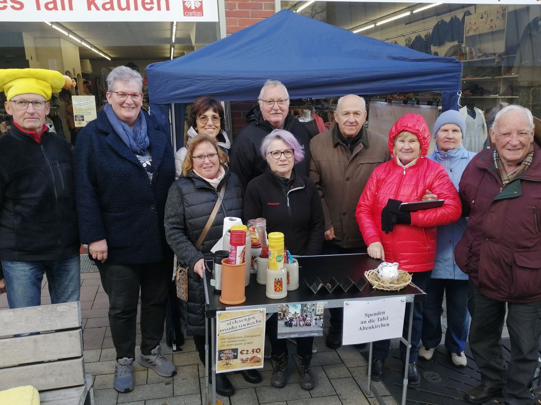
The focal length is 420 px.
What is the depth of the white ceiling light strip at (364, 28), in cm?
528.5
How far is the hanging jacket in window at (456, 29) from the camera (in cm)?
546.5
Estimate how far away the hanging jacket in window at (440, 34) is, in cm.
545.3
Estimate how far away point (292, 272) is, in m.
2.312
